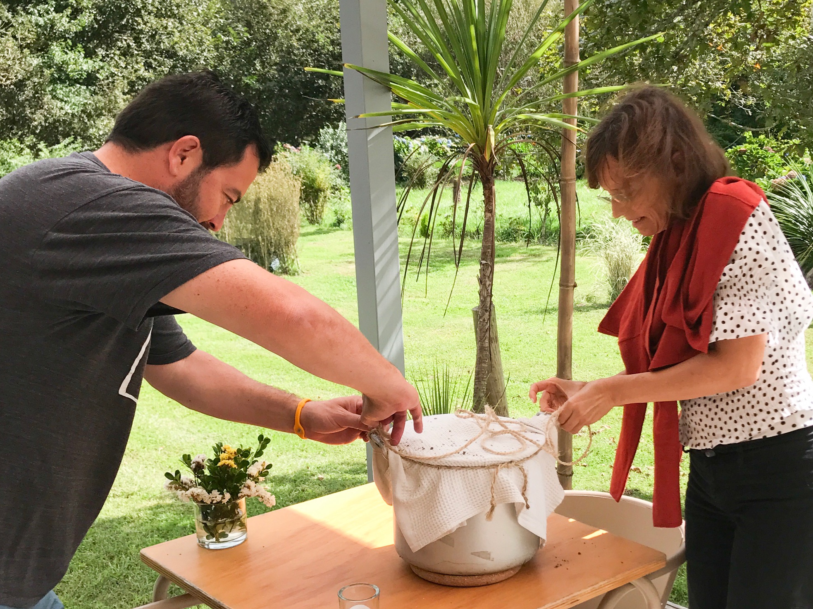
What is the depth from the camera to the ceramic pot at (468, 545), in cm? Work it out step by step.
Opposite edges: (398, 555), (540, 539)
Actual size parallel to the image plane ≈ 24.9 cm
Size in the image = √((540 − 398)² + (555 − 539)²) = 143 px
Focal length ≈ 930 px
Distance = focal length × actual size ÷ size in the image = 930 × 24.9 ÷ 143 = 161.9 cm
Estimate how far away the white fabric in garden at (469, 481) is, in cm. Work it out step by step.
Opposite edges: (375, 481), (559, 481)
Actual size parallel to the image plane ≈ 31.2 cm
Size in the image = 559 − 375 = 184 px
Distance = focal length × actual size ÷ size in the image = 930 × 31.2 ÷ 184 = 157.7 cm
